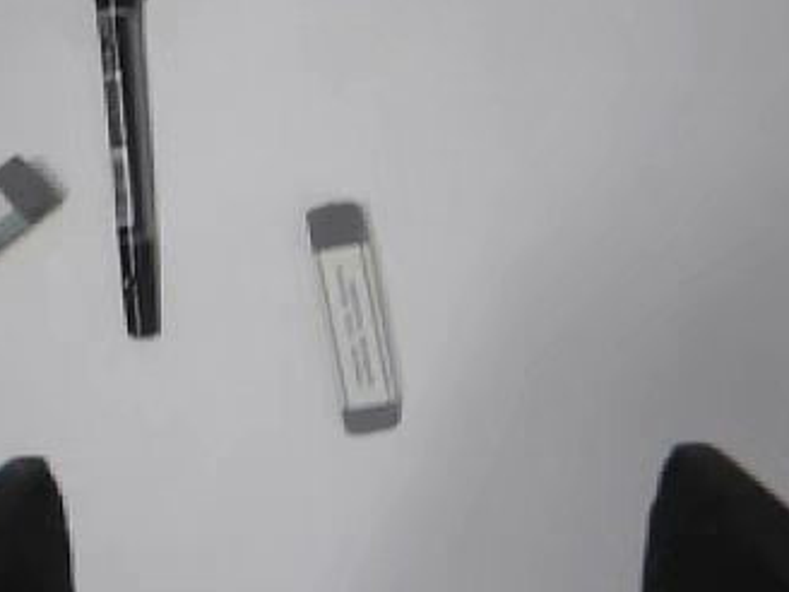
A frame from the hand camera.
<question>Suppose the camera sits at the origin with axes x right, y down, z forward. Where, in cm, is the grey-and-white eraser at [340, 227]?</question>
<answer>(-0.9, -1.9, 31.4)</answer>
